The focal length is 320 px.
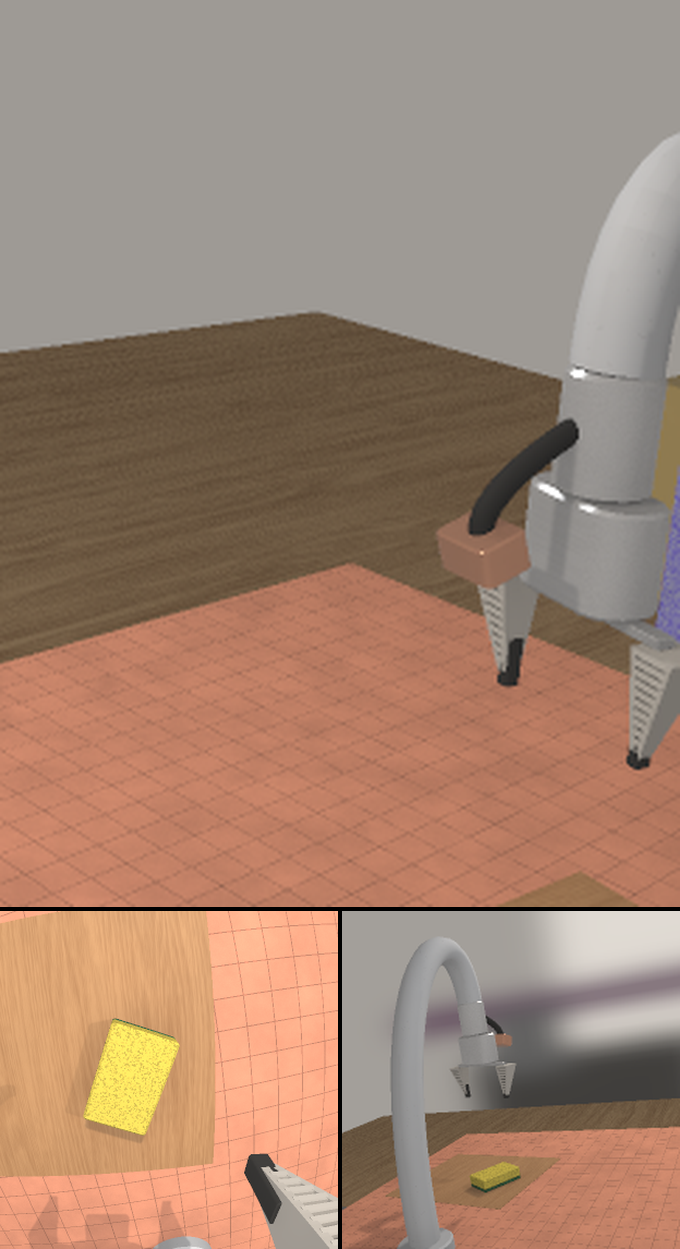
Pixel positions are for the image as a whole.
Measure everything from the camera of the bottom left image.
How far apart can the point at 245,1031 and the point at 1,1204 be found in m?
0.342

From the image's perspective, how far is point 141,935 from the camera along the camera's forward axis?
25.0 cm

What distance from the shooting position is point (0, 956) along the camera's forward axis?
237 millimetres

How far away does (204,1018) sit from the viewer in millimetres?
283

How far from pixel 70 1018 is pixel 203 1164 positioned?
20.6cm

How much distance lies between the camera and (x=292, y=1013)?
292 millimetres

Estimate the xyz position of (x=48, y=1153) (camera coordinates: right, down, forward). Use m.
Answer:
(-0.125, 0.079, 0.310)

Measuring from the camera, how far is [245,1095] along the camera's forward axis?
1.036 ft

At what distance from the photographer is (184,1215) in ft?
1.189

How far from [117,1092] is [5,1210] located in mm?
228

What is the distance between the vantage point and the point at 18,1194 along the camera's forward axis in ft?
1.069

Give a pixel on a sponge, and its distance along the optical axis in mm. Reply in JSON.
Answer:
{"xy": [130, 1077], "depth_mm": 265}

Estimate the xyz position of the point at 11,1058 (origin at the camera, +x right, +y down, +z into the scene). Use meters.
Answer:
(-0.147, -0.020, 0.271)

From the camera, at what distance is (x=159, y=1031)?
28.1 centimetres
